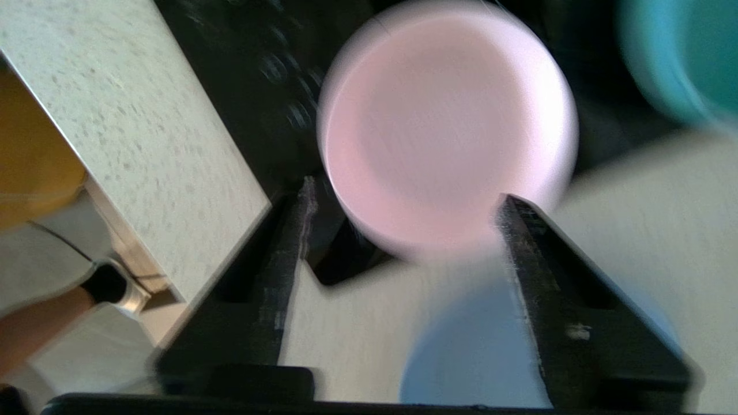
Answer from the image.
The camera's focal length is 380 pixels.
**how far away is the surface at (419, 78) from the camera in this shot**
~228 mm

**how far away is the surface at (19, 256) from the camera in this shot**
~1393 mm

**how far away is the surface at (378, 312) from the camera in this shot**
~294 mm

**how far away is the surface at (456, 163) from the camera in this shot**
~242 mm

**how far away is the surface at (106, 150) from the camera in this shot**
~253 mm

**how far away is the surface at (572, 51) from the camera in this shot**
~235 mm

